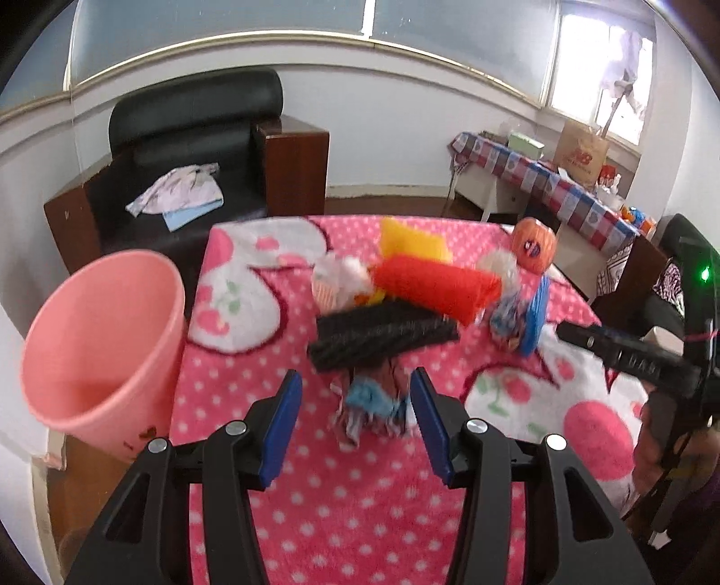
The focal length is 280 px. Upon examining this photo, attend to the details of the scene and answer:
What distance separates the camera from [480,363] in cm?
23.8

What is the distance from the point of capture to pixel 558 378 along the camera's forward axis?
0.751ft

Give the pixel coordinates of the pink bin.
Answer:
[101,351]

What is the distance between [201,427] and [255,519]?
0.245ft

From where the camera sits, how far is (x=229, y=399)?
183 mm

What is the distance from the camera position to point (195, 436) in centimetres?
15.3

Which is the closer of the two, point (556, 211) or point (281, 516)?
point (281, 516)

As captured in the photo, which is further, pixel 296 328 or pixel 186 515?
pixel 296 328

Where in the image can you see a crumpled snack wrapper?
[373, 402]

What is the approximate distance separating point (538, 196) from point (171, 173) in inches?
67.05

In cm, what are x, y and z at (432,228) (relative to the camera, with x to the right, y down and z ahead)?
(11.1, -11.5, 39.2)

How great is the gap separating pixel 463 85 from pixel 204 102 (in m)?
1.489

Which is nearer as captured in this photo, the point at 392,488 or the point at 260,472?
the point at 260,472

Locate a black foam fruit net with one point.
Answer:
(383, 335)

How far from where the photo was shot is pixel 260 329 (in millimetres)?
237

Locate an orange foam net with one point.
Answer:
(438, 288)

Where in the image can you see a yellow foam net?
(412,240)

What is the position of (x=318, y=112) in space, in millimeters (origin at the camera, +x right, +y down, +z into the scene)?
(-209, -1024, 1202)

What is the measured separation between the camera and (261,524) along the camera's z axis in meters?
0.123

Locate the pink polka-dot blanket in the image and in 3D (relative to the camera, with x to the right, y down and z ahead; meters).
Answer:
[324,503], at (-0.021, 0.124, 0.141)

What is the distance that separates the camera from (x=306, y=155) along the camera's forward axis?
0.678m

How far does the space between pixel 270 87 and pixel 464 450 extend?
4.466 ft

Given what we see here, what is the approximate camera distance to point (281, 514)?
5.15 inches
